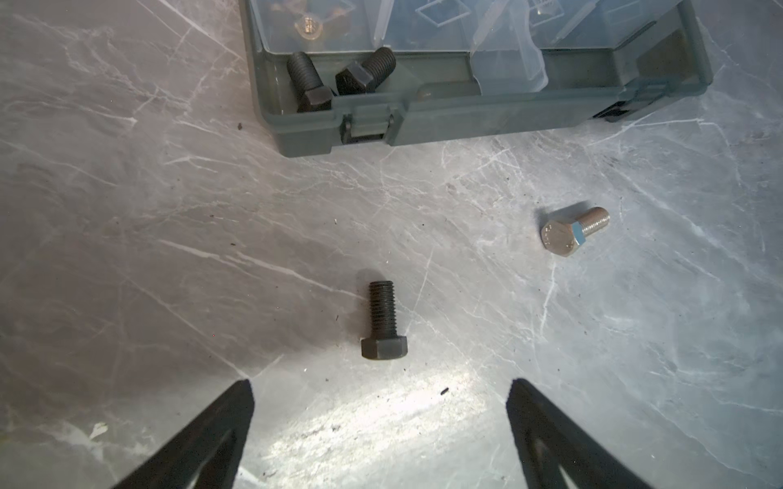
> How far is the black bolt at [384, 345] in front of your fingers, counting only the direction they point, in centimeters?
4.6 cm along the approach axis.
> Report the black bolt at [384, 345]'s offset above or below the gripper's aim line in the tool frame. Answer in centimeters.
It's 2.6 cm down in the gripper's frame.
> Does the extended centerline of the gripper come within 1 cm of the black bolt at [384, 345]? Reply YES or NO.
NO
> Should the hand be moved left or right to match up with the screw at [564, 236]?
Right, no doubt.
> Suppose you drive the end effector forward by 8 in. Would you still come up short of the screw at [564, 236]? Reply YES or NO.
NO
